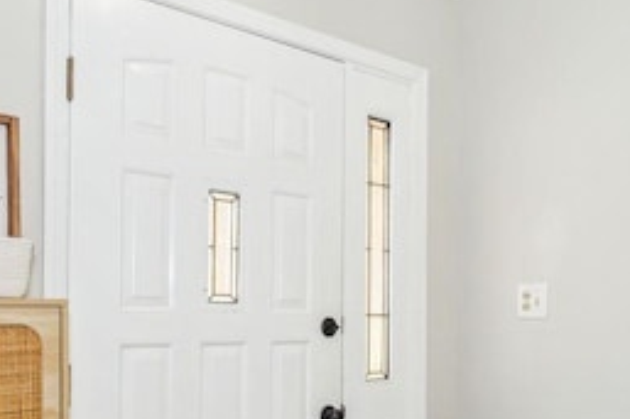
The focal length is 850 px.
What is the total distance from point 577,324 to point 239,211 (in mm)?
1171

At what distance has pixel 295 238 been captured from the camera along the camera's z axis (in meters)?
2.71

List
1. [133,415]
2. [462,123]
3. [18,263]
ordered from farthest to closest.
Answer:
[462,123]
[133,415]
[18,263]

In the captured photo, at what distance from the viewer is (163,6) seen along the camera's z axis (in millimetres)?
2507

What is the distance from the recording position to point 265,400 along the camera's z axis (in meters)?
2.58

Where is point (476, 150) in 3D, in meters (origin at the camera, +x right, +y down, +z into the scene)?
(0.61, -0.22, 3.20)

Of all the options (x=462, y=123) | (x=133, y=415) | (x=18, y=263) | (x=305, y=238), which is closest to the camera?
(x=18, y=263)

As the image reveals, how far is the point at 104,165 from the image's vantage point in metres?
2.35

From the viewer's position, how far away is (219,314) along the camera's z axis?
2.51m

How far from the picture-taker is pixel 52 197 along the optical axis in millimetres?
2243

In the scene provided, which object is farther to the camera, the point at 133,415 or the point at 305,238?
the point at 305,238

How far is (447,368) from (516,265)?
0.47 metres

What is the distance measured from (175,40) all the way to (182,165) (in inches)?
13.5

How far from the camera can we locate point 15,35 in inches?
88.7

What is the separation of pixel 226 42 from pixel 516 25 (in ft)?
3.62

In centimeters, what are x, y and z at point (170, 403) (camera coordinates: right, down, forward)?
(-39, 53, 237)

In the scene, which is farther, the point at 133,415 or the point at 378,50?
the point at 378,50

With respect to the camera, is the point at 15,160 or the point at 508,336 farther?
the point at 508,336

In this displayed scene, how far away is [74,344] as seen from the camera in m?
2.23

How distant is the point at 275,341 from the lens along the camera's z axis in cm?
262

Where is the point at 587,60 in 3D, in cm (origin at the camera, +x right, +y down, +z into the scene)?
(92, -51, 285)

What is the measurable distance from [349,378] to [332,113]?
2.86 ft

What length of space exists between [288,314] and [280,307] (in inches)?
1.4
